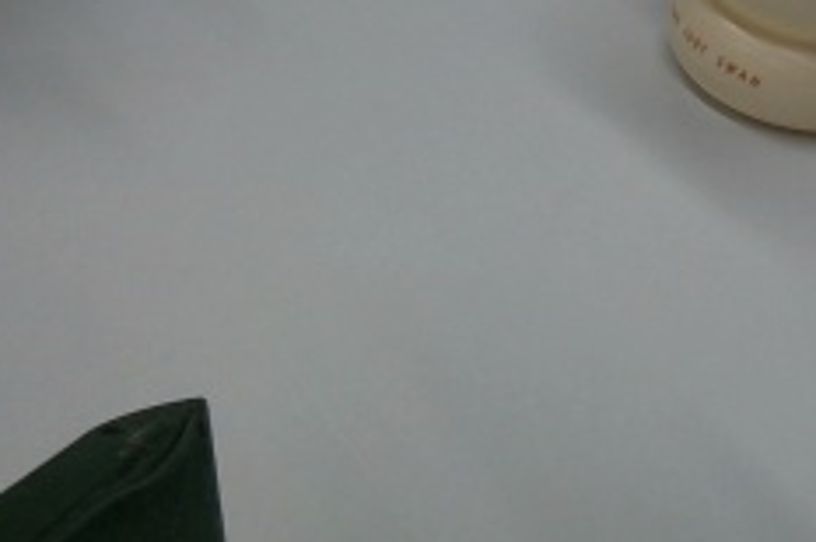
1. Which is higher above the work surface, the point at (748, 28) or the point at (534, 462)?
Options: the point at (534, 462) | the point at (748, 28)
the point at (748, 28)
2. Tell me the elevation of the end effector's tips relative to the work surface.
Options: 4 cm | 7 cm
7 cm
